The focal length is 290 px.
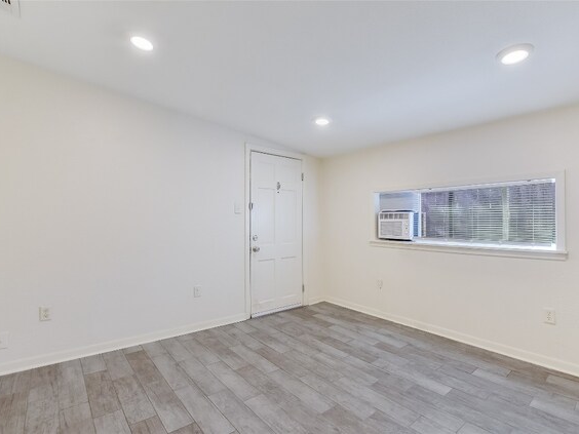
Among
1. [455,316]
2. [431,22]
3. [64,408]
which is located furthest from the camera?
[455,316]

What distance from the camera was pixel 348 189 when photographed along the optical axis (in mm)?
4032

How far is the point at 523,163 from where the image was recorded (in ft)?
7.97

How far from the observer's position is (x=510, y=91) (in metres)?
2.09

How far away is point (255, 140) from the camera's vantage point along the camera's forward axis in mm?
3698

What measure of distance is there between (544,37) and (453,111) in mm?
958

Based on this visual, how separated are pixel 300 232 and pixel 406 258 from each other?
148 centimetres

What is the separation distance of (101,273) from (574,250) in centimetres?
402

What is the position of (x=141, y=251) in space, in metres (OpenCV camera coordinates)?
(-1.48, 0.35, 2.97)

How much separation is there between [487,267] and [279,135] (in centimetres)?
263

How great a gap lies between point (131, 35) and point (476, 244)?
11.1 ft

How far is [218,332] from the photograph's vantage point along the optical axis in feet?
10.5

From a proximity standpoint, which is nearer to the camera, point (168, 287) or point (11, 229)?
point (11, 229)

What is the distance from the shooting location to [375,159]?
12.1ft

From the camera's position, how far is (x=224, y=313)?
3.45 m

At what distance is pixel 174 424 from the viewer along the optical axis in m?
1.77

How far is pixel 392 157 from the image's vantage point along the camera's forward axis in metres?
3.47

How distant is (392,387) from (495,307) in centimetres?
131

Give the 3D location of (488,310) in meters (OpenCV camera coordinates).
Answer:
(1.86, 0.87, 2.64)

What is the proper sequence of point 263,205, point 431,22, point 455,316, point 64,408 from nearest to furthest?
point 431,22 → point 64,408 → point 455,316 → point 263,205

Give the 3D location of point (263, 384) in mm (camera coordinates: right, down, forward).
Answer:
(-191, 1244, 2173)

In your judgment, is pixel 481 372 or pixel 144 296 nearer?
pixel 481 372

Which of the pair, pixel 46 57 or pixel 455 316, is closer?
pixel 46 57
